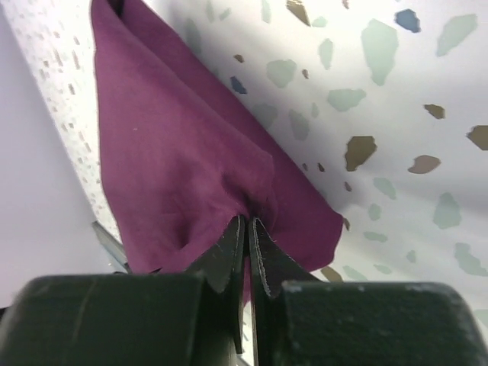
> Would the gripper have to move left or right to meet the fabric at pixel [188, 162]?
left
